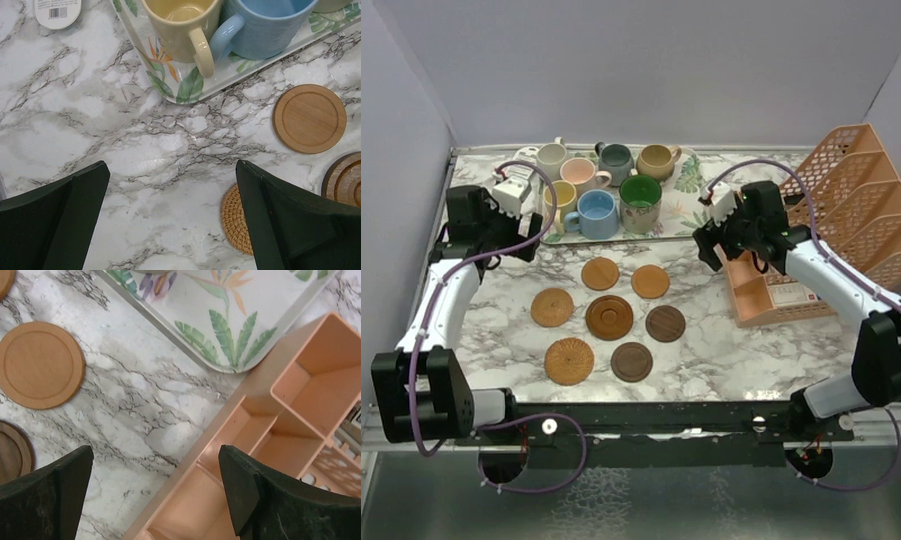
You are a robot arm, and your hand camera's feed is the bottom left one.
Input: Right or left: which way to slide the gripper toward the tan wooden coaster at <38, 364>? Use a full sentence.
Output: Aligning the TCP with the tan wooden coaster at <38, 364> requires a shift to the left.
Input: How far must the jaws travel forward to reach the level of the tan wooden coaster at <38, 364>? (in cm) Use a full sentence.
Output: Only counting the approach direction, the tan wooden coaster at <38, 364> is forward of the fingertip plane by 12 cm.
